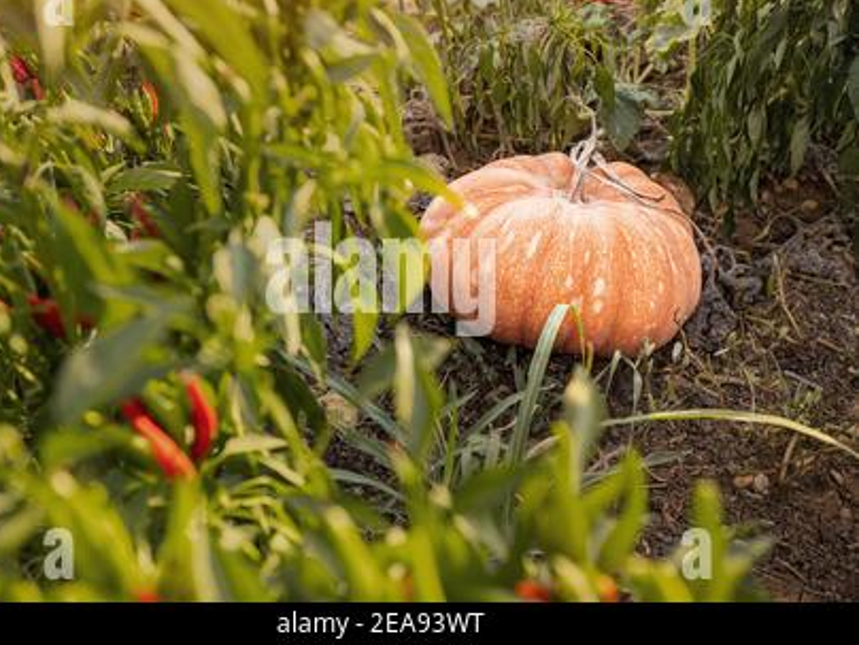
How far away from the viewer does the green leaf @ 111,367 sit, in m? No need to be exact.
1.17 m

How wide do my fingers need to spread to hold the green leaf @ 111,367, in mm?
44 mm

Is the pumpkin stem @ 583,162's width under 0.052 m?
Yes

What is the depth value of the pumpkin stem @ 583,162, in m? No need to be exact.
2.09 m

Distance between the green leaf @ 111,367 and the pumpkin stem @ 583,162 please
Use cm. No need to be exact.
104 cm

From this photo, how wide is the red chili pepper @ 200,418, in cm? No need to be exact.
2 cm

